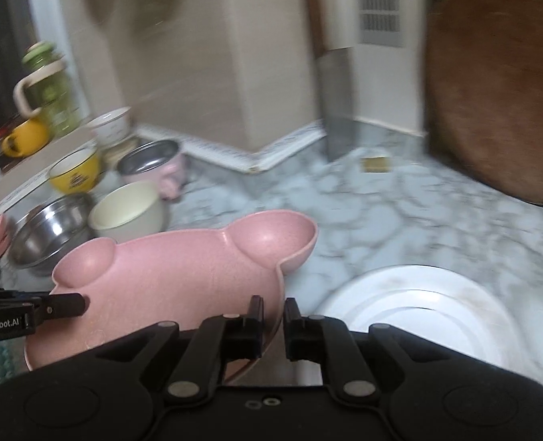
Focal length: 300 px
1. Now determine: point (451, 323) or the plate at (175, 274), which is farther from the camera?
point (451, 323)
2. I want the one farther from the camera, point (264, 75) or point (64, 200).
point (64, 200)
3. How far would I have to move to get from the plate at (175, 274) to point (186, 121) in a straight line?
0.372 meters
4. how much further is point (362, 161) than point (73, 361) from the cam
0.433 meters
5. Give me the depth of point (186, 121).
0.493 meters
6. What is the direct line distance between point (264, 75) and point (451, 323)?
0.368 meters
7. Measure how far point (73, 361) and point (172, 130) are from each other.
0.556 meters
